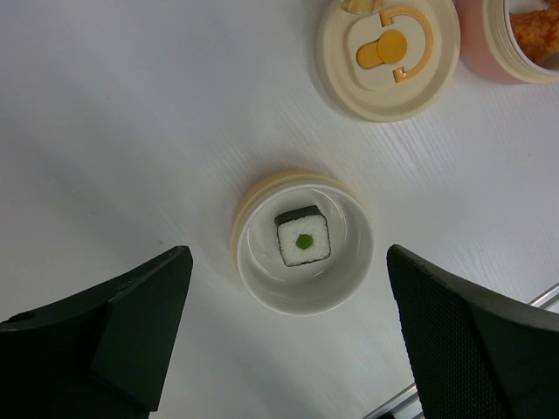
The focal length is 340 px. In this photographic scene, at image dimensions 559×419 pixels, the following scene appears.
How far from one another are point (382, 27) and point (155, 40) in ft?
0.57

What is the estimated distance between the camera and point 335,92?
27.3 cm

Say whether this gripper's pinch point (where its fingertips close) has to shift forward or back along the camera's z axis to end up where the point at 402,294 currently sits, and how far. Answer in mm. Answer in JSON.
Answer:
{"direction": "back", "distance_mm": 19}

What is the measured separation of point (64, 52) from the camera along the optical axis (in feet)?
0.81

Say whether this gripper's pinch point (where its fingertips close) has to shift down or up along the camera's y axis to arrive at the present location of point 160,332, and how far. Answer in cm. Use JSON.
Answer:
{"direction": "down", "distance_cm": 2.2}

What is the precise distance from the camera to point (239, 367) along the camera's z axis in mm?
343

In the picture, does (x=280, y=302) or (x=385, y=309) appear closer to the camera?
(x=280, y=302)

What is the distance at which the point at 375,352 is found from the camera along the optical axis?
0.36 meters

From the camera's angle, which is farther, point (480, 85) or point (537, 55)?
point (480, 85)

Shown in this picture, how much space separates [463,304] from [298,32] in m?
0.25

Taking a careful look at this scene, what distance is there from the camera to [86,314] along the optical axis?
0.247 ft

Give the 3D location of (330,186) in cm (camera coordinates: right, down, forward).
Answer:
(3.4, -1.7, 25.2)

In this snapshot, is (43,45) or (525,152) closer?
(43,45)

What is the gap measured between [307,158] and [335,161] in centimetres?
2.6

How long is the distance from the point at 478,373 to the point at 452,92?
28.6 cm

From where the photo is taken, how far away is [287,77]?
0.28 metres

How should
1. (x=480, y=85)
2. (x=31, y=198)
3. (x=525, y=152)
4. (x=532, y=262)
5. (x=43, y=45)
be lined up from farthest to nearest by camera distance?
(x=532, y=262)
(x=525, y=152)
(x=480, y=85)
(x=31, y=198)
(x=43, y=45)

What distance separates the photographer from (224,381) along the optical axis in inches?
13.58

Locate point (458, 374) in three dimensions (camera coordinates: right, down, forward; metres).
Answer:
(0.045, 0.042, 0.087)

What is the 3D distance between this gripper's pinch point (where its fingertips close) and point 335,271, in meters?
0.15

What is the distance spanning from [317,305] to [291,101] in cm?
17.1

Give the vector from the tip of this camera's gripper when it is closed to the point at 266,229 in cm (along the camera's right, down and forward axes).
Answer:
(-1.6, -0.3, 14.7)

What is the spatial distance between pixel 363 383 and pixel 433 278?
32.5 cm

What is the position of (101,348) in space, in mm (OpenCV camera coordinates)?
(-43, 33, 81)

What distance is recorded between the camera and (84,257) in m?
0.29

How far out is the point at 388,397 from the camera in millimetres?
385

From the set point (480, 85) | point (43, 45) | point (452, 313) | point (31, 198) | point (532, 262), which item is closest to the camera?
point (452, 313)
